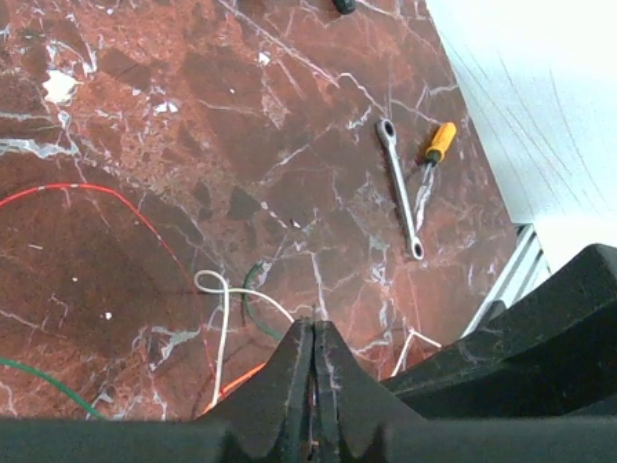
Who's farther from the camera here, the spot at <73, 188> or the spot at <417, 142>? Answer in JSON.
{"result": "spot at <417, 142>"}
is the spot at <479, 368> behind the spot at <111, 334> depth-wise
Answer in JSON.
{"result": false}
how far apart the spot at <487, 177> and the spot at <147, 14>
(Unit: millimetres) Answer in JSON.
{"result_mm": 488}
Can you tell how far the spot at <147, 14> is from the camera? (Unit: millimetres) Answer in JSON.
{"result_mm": 342}
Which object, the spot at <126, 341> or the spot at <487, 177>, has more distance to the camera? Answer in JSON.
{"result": "spot at <487, 177>"}
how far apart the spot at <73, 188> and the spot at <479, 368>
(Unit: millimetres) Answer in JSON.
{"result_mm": 215}
